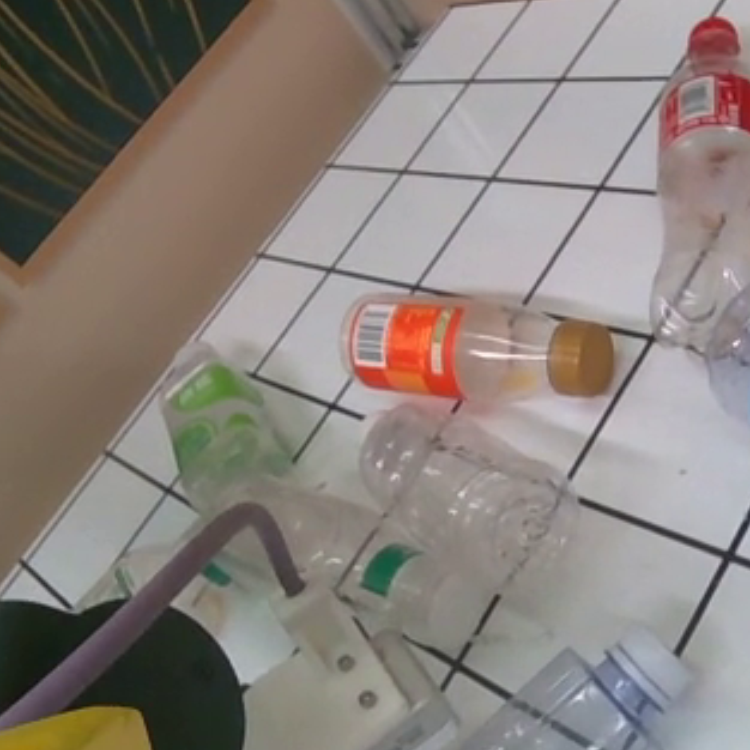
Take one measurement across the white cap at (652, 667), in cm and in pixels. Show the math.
Physical size ≈ 3.3 cm
Endpoints: (621, 636), (679, 693)
Size in pixels = sqrt((679 - 621)^2 + (693 - 636)^2) = 81 px
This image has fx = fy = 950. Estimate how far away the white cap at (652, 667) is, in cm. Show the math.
Distance from the camera = focal length * physical size / size in pixels = 950 * 3.3 / 81 = 38.7 cm
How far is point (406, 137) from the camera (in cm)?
77.1
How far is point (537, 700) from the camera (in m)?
0.41
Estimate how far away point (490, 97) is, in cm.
73.9
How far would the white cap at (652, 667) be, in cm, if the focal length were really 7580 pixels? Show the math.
Distance from the camera = focal length * physical size / size in pixels = 7580 * 3.3 / 81 = 308.8 cm
